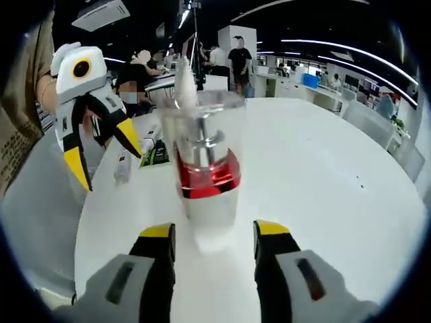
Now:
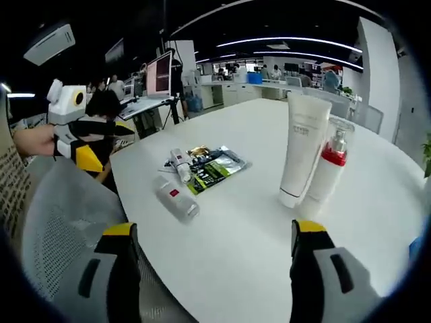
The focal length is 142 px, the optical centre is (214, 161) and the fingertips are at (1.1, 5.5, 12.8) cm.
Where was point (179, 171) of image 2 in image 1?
[142, 144]
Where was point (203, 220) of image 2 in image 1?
[128, 188]
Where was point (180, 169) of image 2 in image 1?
[143, 142]
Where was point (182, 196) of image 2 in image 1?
[123, 162]
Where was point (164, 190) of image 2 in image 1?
[120, 155]
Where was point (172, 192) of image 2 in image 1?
[121, 158]
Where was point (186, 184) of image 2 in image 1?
[143, 157]
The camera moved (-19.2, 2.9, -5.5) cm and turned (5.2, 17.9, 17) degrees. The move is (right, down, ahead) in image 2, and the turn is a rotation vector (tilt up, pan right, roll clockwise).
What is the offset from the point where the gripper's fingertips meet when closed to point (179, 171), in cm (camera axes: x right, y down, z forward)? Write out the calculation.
In image 1: (142, 144)
Lens distortion: too large to triangulate
Depth ≈ 30.9 cm
Right of the camera ≈ -7.8 cm
Down from the camera ≈ 2.4 cm
From the fingertips = (right, down, depth) - fingertips = (-7.8, 2.4, 30.9) - (1.1, 5.5, 12.8) = (-8.9, -3.1, 18.1) cm
Would the fingertips close on that exact spot? no
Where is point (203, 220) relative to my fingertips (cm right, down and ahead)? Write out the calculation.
In image 1: (128, 188)
Lens distortion: too large to triangulate
Depth ≈ 22.4 cm
Right of the camera ≈ -1.9 cm
Down from the camera ≈ 10.0 cm
From the fingertips = (right, down, depth) - fingertips = (-1.9, 10.0, 22.4) - (1.1, 5.5, 12.8) = (-3.0, 4.5, 9.6) cm
Would the fingertips close on that exact spot? no
